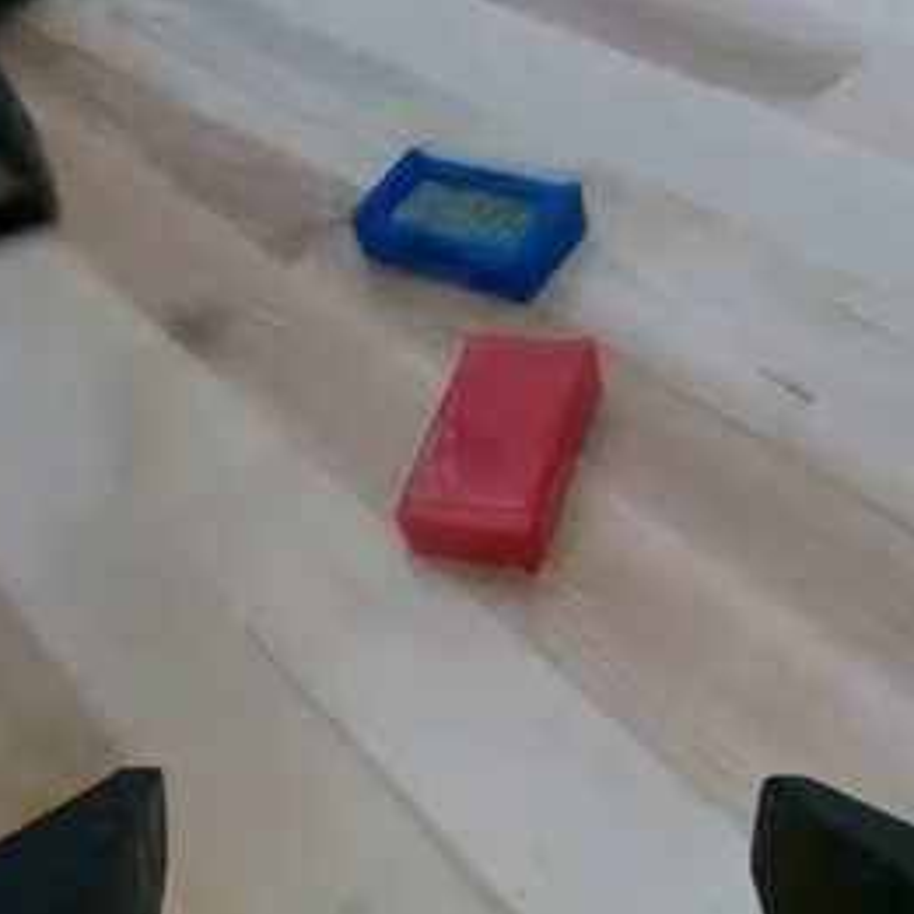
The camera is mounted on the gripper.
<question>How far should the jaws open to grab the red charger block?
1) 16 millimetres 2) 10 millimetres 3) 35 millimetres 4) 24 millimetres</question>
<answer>3</answer>
